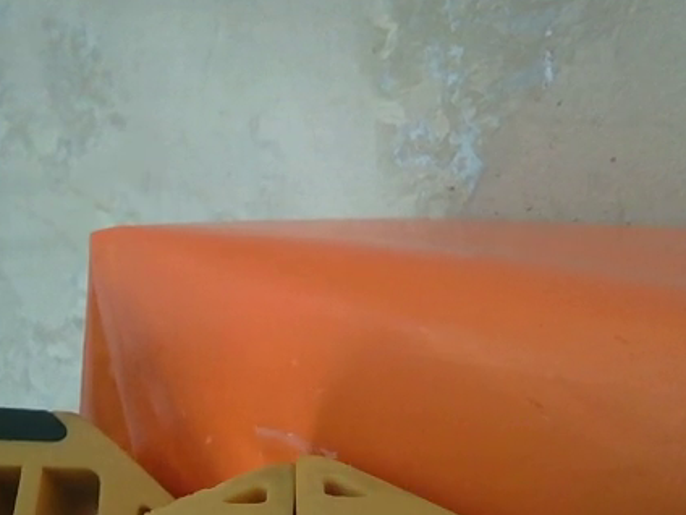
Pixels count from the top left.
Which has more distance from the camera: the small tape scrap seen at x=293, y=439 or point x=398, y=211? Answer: Point x=398, y=211.
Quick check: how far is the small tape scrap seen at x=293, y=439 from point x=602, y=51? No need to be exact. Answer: 17 centimetres.
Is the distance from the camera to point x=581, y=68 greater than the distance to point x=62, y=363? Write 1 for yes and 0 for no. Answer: 0
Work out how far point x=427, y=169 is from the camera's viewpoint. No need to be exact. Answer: 26 centimetres.
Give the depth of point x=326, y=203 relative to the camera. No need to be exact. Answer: 30 centimetres.
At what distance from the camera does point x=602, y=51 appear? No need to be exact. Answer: 21 centimetres.
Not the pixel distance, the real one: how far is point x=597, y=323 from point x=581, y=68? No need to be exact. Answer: 17 centimetres.
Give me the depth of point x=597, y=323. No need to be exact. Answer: 8 centimetres.
